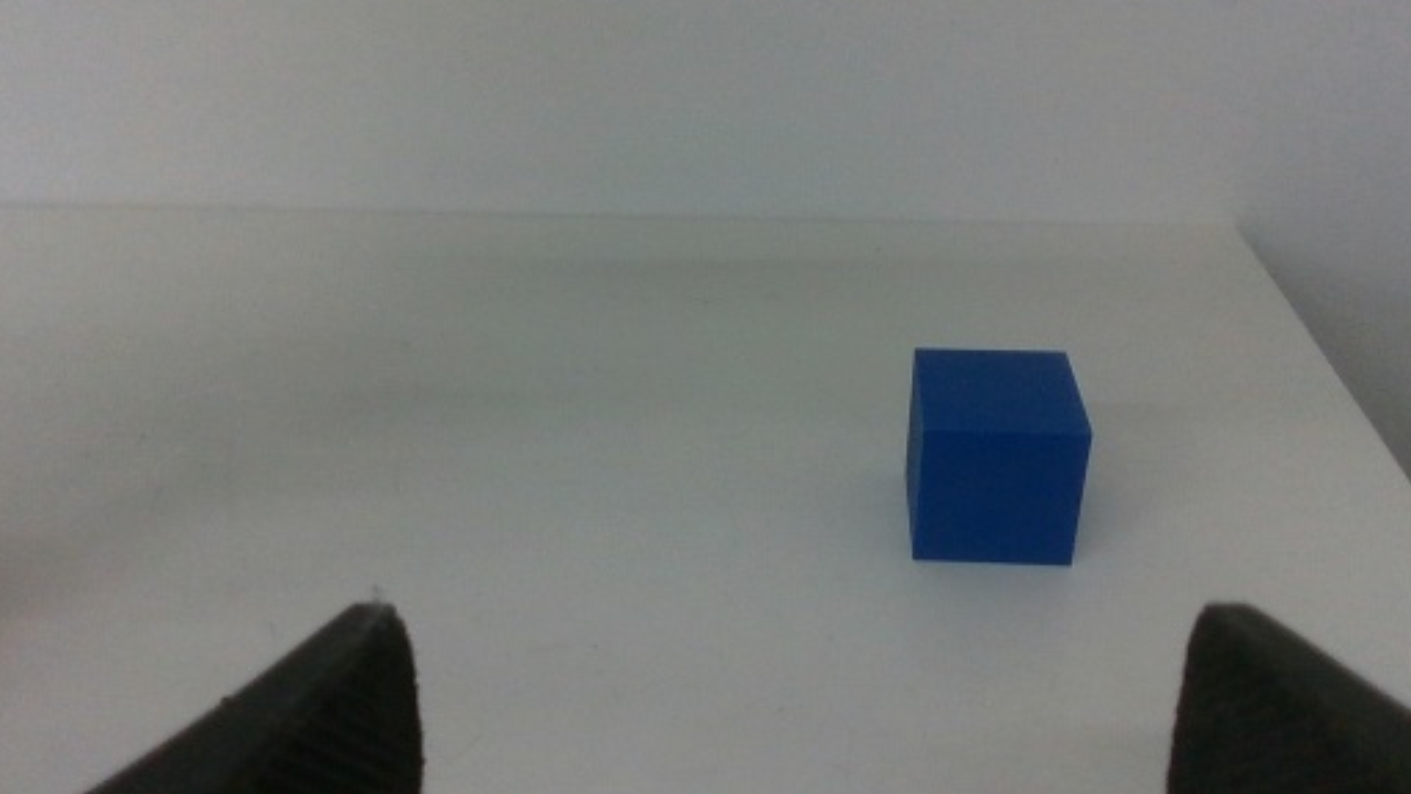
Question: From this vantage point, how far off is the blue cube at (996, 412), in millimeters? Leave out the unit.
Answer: 371

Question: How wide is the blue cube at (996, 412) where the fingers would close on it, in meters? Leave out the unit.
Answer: 0.05

